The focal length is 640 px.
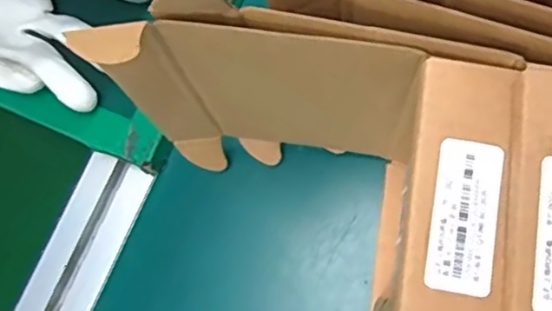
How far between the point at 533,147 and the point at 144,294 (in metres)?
0.223

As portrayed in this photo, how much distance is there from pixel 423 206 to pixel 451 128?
2.3 centimetres

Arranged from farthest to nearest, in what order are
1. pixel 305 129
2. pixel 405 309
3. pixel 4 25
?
pixel 4 25 > pixel 305 129 > pixel 405 309

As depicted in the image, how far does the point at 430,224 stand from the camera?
16.6cm

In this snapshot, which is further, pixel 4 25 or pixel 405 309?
pixel 4 25

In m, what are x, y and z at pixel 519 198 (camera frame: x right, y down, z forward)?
(0.062, 0.011, 0.161)

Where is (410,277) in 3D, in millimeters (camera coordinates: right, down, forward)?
(34, 31, 163)

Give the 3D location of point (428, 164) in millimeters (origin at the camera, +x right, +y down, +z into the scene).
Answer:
(40, 2, 169)

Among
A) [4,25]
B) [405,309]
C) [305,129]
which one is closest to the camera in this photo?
[405,309]

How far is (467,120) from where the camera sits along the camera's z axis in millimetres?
170

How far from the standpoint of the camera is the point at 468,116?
0.170 metres

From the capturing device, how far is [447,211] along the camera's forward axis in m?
0.166

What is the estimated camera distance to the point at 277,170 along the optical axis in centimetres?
31.9

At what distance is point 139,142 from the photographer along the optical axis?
1.069 ft

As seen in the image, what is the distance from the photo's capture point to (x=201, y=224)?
1.069 feet

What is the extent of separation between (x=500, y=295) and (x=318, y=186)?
0.158m

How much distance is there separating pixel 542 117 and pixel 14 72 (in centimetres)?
26.2

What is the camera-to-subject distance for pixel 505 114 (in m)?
0.169

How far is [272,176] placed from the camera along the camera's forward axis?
32.0 cm

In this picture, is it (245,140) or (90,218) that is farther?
(90,218)

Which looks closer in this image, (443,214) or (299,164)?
(443,214)

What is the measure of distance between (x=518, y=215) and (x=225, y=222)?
185 mm
